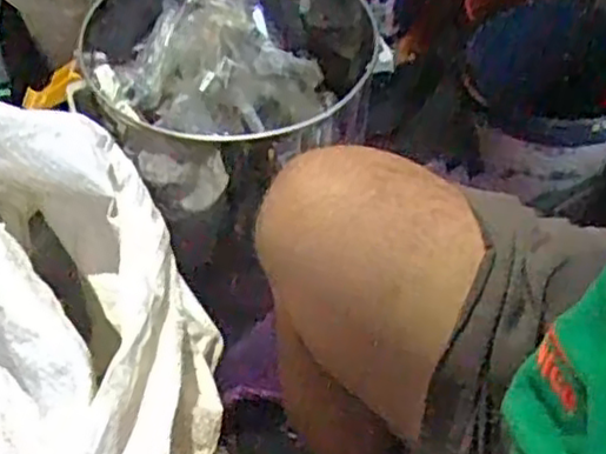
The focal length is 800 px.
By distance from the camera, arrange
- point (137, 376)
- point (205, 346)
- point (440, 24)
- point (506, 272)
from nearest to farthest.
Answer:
point (506, 272)
point (137, 376)
point (205, 346)
point (440, 24)

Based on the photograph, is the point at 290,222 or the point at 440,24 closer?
the point at 290,222

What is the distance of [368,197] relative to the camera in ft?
1.62

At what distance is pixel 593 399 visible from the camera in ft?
0.87

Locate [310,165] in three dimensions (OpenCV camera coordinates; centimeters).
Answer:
(0.4, -4.0, 51.7)

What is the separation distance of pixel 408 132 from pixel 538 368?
33.59 inches

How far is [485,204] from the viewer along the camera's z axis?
0.51 m

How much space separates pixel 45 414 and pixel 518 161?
695mm

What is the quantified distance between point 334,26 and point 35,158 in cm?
40.2

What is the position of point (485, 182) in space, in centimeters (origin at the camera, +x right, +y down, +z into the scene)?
(23.6, -5.7, 105.8)

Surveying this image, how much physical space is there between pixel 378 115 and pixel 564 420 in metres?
0.86

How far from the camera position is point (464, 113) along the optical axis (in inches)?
43.46

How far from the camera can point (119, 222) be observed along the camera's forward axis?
2.102ft

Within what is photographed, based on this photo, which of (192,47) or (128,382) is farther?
(192,47)

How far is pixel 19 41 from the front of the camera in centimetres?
103.7

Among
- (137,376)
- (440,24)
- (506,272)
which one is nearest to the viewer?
(506,272)

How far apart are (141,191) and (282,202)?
0.599ft

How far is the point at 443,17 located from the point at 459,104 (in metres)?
0.12

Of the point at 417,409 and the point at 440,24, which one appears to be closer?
the point at 417,409

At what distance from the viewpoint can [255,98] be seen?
2.657ft

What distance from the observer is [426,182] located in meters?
0.51

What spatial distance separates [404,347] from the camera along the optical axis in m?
0.50

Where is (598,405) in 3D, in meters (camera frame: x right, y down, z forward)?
(0.096, 0.058, 0.264)
